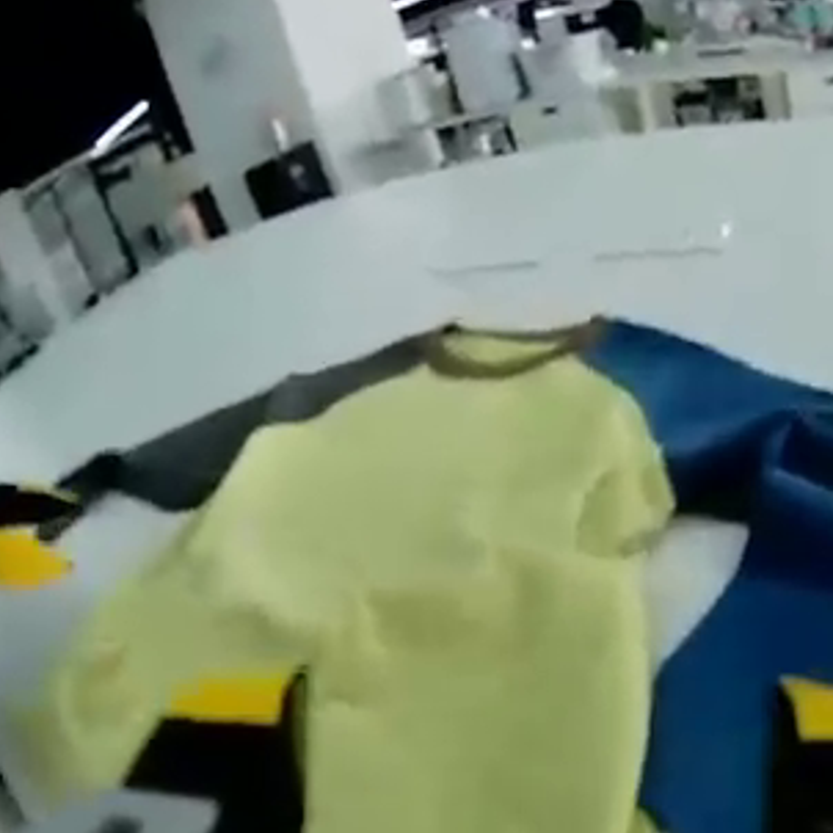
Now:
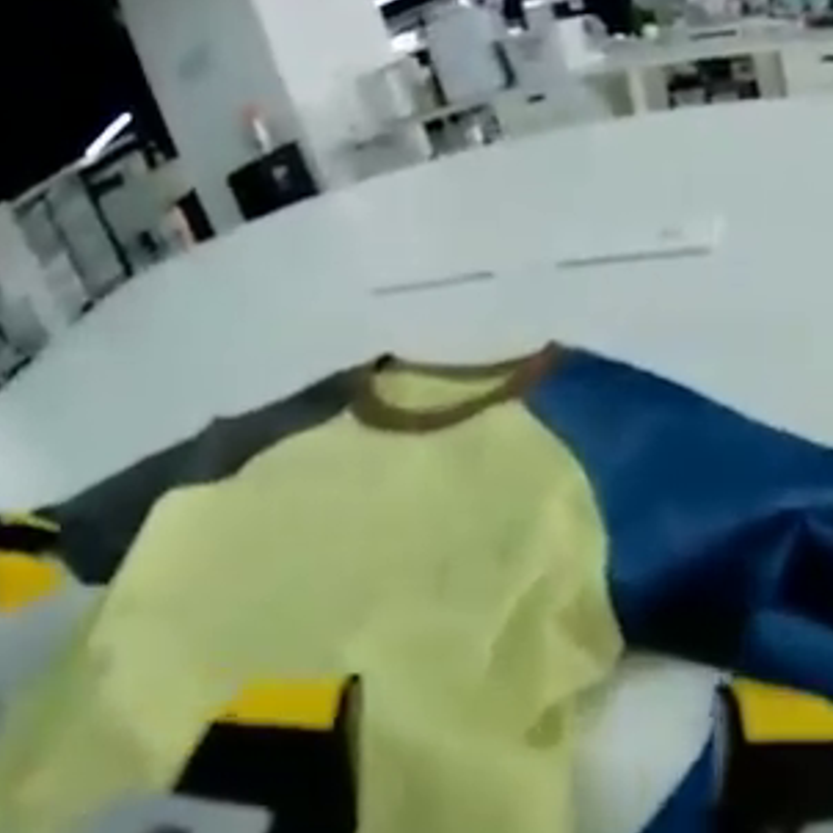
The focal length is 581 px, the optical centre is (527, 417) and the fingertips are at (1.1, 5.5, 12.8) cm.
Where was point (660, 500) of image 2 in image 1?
[703, 429]
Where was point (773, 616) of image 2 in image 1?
[786, 485]
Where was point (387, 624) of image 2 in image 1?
[462, 531]
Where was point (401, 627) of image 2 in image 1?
[475, 532]
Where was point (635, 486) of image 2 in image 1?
[682, 420]
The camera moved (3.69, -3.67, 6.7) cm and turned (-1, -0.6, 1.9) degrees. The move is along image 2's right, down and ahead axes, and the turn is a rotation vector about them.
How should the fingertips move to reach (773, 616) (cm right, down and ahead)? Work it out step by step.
In image 1: (786, 485)
Lens distortion: too large to triangulate
Estimated depth ≈ 13.9 cm
Right of the camera ≈ 6.6 cm
Down from the camera ≈ 5.3 cm
From the fingertips = (right, down, depth) − fingertips = (6.6, 5.3, 13.9) − (1.1, 5.5, 12.8) = (5.5, -0.2, 1.1) cm
Between the fingers? no
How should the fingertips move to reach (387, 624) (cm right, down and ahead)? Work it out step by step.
In image 1: (462, 531)
Lens distortion: too large to triangulate
Estimated depth ≈ 19.7 cm
Right of the camera ≈ -5.1 cm
Down from the camera ≈ 7.5 cm
From the fingertips = (right, down, depth) − fingertips = (-5.1, 7.5, 19.7) − (1.1, 5.5, 12.8) = (-6.2, 2.0, 6.9) cm
Between the fingers? no
